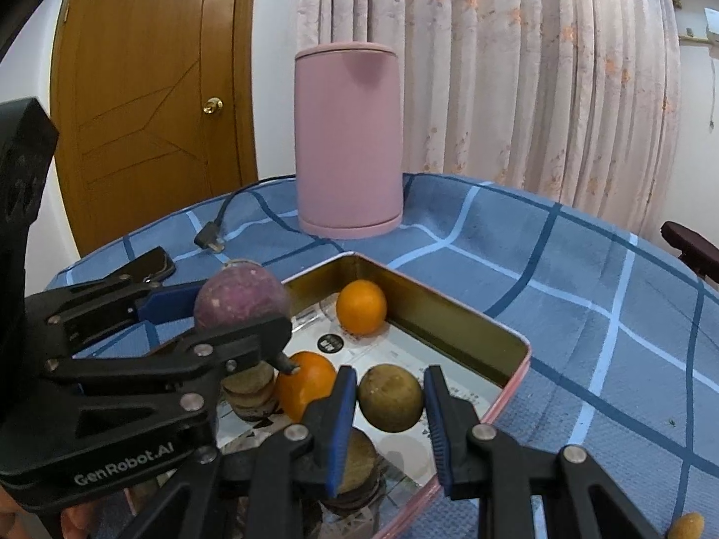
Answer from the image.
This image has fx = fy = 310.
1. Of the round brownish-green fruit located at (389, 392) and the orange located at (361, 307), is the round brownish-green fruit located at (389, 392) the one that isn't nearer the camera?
no
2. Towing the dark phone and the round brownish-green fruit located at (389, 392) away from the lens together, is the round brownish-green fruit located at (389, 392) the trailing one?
yes
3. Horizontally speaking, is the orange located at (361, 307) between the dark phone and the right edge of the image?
yes
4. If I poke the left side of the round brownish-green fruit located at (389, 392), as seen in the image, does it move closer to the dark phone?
no
